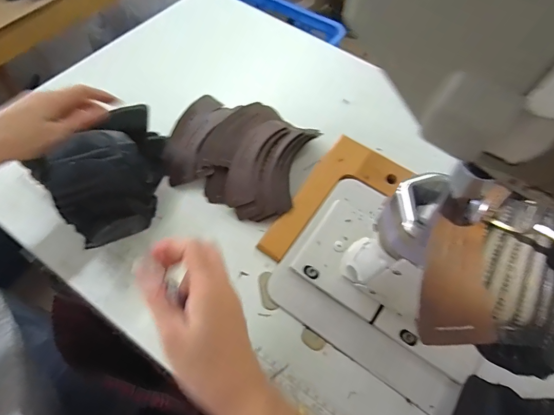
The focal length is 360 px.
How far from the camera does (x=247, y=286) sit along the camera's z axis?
1.272 ft

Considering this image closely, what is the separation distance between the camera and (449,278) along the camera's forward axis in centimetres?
20.2

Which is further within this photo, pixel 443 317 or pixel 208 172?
pixel 208 172

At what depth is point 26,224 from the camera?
1.302ft

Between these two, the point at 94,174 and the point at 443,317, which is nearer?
the point at 443,317

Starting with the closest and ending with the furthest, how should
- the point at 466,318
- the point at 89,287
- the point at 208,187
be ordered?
the point at 466,318 < the point at 89,287 < the point at 208,187

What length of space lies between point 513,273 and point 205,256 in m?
0.195

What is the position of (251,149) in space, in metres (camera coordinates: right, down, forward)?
(-0.031, -0.073, 0.440)

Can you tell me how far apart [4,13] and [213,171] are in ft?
1.446

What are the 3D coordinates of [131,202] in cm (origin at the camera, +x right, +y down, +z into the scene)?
(-14.2, -0.5, 34.3)

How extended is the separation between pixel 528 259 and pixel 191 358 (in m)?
0.211

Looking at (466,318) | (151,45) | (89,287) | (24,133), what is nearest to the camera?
(466,318)

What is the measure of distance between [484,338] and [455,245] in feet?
0.172

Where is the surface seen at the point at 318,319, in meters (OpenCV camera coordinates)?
(0.042, 0.117, 0.373)

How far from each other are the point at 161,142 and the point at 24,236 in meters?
0.187

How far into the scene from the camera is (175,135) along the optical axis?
18.13 inches

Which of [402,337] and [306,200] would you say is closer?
[402,337]

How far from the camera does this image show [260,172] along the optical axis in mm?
430

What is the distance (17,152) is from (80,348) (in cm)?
24.4

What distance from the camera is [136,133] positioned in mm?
398

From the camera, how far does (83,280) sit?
37.6 centimetres

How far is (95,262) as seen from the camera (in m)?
0.387

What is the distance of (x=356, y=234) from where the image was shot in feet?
1.322
